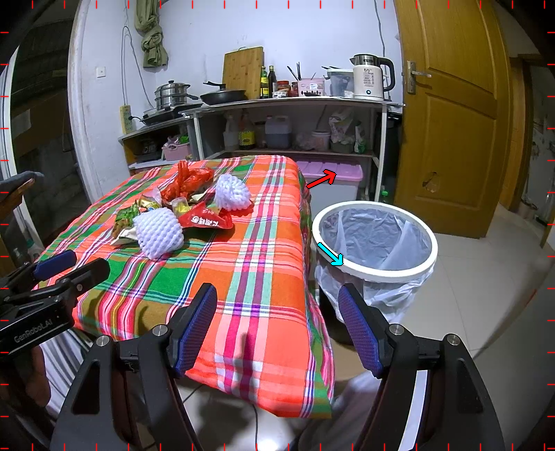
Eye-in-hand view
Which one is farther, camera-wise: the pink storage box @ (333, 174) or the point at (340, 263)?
pink storage box @ (333, 174)
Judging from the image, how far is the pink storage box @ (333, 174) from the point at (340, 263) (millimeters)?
874
